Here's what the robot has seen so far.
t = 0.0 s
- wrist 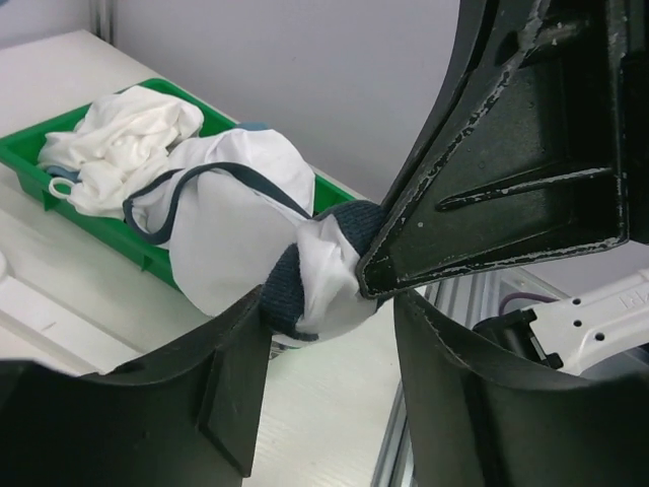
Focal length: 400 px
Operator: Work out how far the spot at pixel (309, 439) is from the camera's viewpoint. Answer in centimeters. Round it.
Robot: 39 cm or so.
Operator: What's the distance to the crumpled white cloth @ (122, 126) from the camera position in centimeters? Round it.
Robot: Roughly 42 cm.
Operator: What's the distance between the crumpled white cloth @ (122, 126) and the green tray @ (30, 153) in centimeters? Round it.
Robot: Roughly 10 cm in a straight line.
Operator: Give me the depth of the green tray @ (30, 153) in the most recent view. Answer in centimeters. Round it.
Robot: About 42 cm from the camera.
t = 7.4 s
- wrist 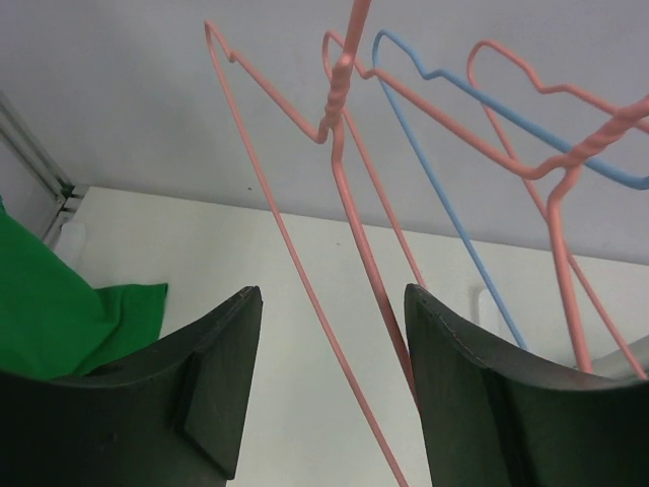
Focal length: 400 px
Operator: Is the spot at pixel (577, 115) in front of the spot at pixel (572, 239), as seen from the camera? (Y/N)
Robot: Y
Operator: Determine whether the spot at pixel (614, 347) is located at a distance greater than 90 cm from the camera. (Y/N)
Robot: N
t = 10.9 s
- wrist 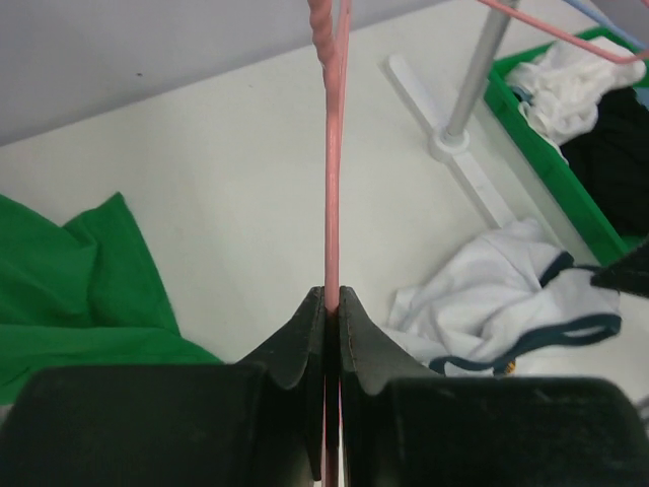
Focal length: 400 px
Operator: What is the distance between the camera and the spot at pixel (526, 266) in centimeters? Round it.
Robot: 48 cm, roughly.
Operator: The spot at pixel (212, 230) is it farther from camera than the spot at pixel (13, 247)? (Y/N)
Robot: Y
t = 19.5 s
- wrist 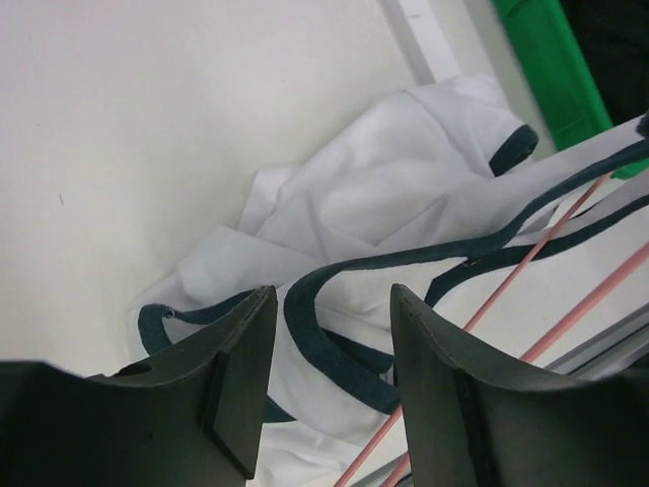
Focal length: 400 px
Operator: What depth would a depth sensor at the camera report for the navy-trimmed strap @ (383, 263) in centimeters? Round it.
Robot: Roughly 22 cm.
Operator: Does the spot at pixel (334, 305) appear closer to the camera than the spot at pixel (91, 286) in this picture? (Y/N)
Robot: Y
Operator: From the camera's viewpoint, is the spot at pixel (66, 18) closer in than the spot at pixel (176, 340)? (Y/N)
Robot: N
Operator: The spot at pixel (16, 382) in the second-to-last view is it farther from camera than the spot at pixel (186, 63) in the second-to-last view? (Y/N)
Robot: N
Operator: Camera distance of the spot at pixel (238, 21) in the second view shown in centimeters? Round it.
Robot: 41 cm from the camera.
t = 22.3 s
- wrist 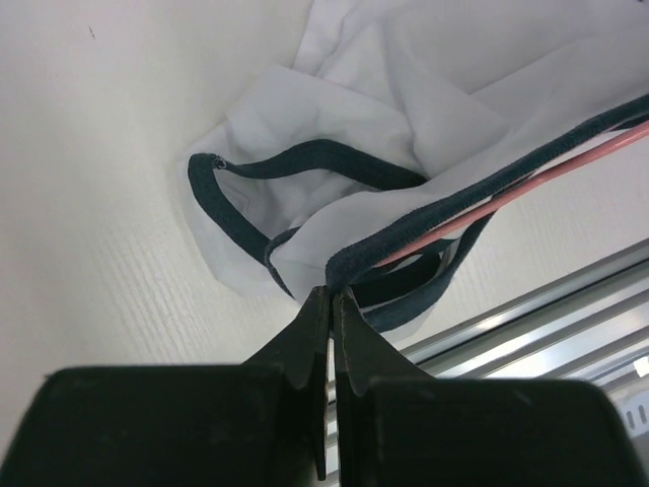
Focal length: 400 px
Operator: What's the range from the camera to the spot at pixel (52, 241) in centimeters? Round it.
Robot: Approximately 25 cm.
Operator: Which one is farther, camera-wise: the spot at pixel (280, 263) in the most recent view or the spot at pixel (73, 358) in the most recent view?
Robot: That would be the spot at pixel (73, 358) in the most recent view.
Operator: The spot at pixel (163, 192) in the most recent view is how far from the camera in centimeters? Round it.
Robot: That's 26 cm.
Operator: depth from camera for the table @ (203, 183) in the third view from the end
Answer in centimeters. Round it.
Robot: It's roughly 59 cm from the lens.
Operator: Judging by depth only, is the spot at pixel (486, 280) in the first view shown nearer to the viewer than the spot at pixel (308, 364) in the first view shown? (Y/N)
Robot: N
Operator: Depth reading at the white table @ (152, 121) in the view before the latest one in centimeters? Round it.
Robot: Approximately 30 cm.
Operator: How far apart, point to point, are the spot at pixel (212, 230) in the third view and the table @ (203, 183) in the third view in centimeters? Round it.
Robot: Around 8 cm.
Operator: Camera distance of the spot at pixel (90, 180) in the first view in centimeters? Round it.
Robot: That's 39 cm.
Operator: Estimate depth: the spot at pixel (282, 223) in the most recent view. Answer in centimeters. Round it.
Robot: 25 cm or so.
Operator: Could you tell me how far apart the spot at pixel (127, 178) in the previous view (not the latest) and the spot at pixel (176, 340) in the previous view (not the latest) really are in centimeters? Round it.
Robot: That's roughly 13 cm.
